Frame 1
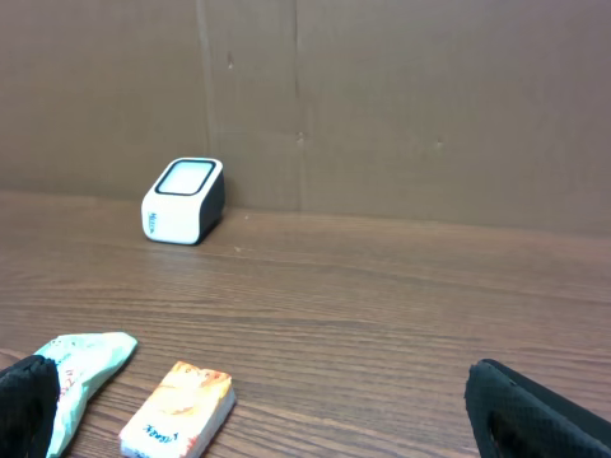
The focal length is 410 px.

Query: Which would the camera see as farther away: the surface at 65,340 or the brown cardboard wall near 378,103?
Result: brown cardboard wall near 378,103
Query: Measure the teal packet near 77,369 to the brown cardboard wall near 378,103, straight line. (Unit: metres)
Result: 0.468
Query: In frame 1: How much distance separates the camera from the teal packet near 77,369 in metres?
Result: 0.312
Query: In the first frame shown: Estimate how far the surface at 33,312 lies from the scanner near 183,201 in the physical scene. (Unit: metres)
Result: 0.218
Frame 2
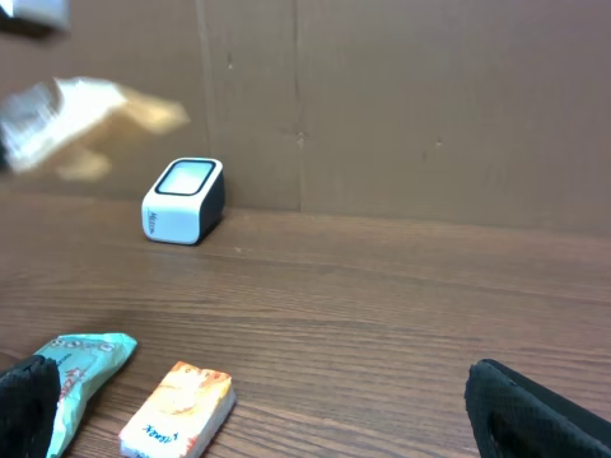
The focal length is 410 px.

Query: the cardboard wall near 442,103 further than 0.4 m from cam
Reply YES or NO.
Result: YES
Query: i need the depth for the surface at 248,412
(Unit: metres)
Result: 0.308
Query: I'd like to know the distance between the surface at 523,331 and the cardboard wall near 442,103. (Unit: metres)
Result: 0.298
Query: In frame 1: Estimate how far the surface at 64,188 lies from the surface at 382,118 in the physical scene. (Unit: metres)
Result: 0.617
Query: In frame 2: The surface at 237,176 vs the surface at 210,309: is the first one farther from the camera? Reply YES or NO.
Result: YES
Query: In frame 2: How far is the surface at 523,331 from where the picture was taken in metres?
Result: 0.393
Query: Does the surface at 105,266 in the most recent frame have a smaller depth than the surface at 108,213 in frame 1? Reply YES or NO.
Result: YES
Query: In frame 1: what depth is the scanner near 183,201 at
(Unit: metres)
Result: 0.540
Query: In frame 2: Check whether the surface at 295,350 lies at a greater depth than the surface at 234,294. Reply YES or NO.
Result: NO
